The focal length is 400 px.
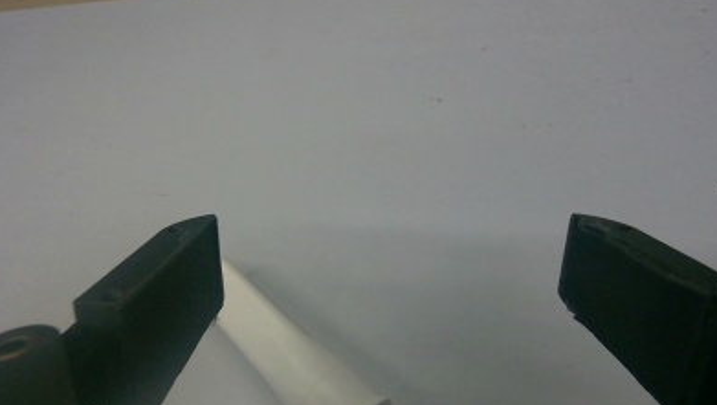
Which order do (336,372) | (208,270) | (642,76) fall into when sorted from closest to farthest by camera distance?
(208,270) → (336,372) → (642,76)

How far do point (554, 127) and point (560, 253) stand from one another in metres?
0.071

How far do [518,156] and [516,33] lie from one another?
9.9cm

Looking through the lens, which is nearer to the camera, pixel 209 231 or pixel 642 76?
pixel 209 231

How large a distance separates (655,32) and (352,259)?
0.685ft

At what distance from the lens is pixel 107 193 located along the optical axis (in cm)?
23.5

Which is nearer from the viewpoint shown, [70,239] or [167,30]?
[70,239]

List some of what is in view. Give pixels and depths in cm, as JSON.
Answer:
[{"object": "tube", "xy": [296, 354], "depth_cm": 13.5}]

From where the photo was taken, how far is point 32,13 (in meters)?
0.441

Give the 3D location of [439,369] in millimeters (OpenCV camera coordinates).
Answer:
(29, 60, 143)

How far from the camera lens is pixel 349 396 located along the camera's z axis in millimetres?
125

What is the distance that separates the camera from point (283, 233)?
193 millimetres

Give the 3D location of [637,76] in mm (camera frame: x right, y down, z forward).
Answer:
(143, -65, 205)

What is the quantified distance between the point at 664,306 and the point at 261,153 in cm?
20.0

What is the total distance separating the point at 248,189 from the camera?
0.214m

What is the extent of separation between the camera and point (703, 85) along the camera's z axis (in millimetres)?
194

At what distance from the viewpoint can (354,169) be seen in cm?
20.8

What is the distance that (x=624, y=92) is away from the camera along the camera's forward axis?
0.659ft
